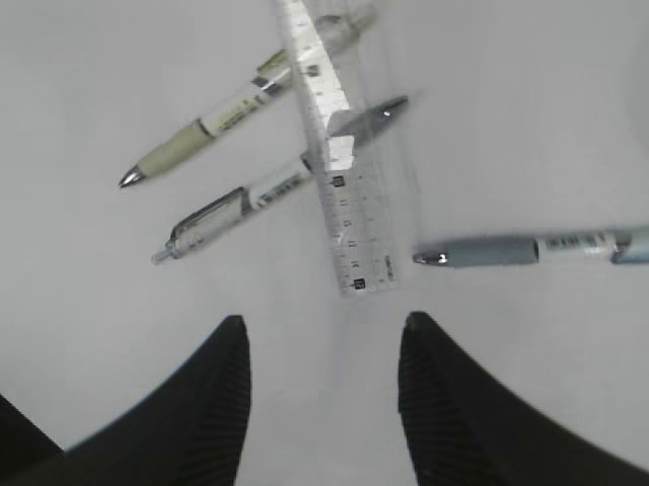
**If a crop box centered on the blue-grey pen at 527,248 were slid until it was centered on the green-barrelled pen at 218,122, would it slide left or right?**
Left.

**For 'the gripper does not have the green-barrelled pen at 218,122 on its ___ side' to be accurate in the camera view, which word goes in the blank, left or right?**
Right.

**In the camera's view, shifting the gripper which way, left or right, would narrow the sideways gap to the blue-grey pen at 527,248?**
Right.

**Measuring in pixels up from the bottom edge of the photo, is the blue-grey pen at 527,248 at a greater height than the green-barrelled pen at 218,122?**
No.

